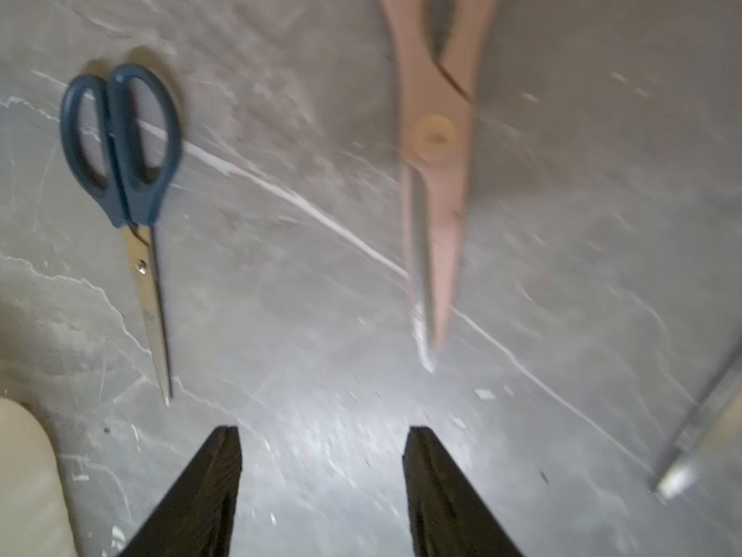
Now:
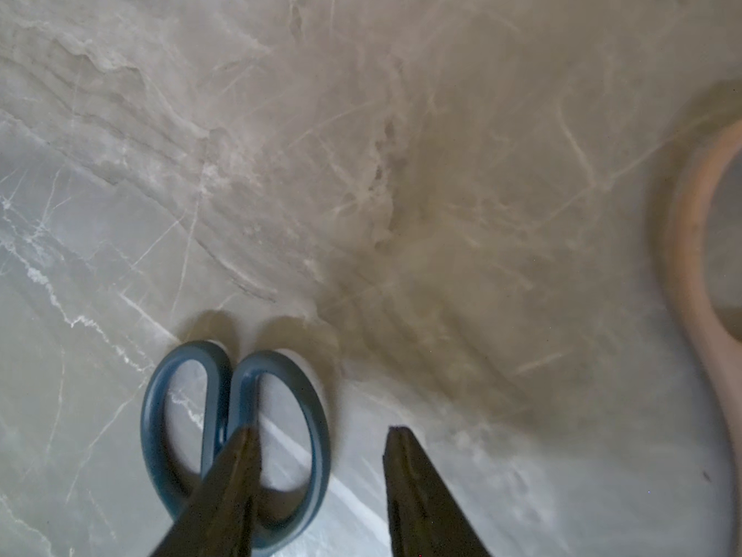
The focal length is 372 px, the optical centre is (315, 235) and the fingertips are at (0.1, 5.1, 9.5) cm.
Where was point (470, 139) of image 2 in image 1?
out of view
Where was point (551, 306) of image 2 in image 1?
out of view
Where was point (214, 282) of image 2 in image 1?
[90, 38]
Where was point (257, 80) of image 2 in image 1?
out of view
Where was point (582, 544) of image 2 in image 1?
[330, 128]
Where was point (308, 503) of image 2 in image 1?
[171, 159]
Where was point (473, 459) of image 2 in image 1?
[264, 97]
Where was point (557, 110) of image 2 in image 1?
out of view
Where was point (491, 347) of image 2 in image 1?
[263, 19]
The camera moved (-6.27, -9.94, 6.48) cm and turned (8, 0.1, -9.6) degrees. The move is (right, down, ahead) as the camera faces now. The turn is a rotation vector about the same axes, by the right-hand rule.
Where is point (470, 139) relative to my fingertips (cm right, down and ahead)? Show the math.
Match in image 1: out of view, so can't triangulate
Depth by eye ~ 11.5 cm
Right of the camera ~ 4.8 cm
Down from the camera ~ -2.8 cm
Offset = (right, down, depth) - fingertips = (4.8, -2.8, 11.5) - (0.1, 5.1, 9.5) = (4.7, -7.9, 2.0) cm
Between the fingers? no
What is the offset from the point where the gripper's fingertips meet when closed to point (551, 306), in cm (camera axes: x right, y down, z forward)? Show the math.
Match in image 1: out of view, so can't triangulate
Depth by eye ~ 10.7 cm
Right of the camera = (x - centre x) * depth / focal length = (551 - 315) * 10.7 / 372 = 6.8 cm
Down from the camera = (y - centre y) * depth / focal length = (306 - 235) * 10.7 / 372 = 2.0 cm
Offset = (right, down, depth) - fingertips = (6.8, 2.0, 10.7) - (0.1, 5.1, 9.5) = (6.7, -3.1, 1.2) cm
Between the fingers? no
